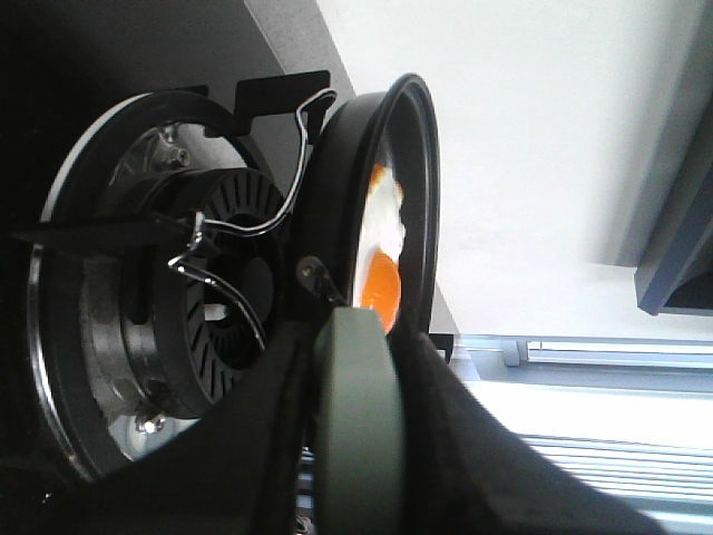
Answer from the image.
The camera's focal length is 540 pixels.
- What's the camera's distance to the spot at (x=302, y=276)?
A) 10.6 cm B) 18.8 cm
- B
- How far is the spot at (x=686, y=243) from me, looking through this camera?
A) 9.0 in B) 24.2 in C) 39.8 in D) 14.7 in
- B
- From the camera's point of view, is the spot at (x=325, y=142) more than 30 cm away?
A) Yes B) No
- B
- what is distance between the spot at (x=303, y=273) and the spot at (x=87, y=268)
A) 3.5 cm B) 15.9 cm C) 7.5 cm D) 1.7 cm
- C
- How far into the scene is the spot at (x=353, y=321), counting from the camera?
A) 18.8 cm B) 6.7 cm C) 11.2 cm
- C
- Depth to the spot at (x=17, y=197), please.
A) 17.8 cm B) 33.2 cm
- A
